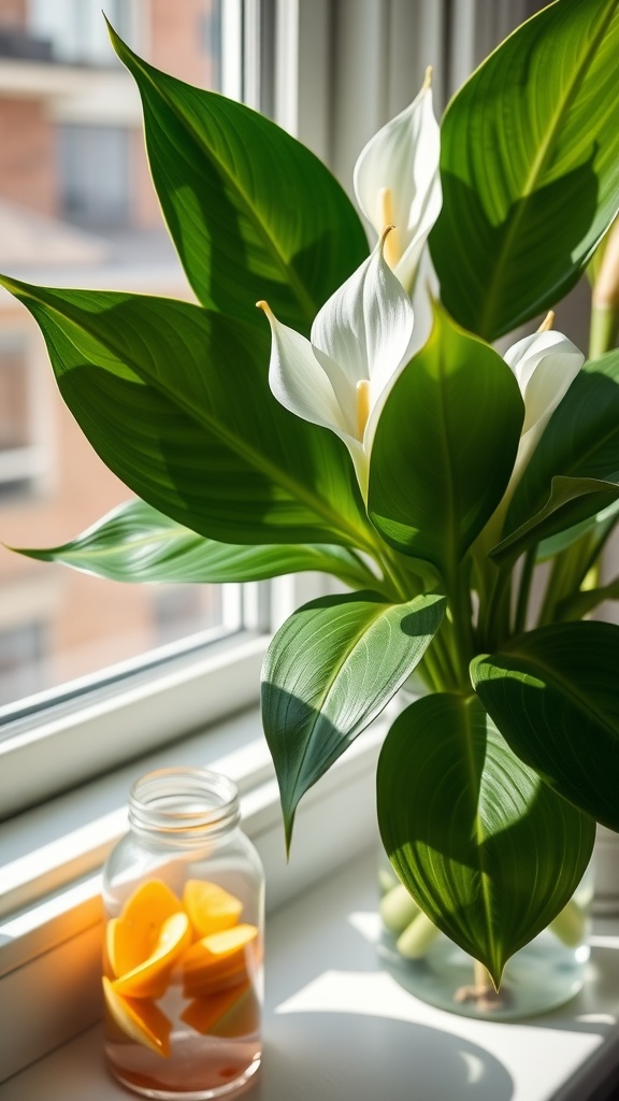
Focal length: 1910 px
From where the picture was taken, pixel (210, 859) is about 102.6 cm away.
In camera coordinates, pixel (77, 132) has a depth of 124.6 cm.
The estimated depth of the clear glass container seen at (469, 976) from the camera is 108.1 cm.
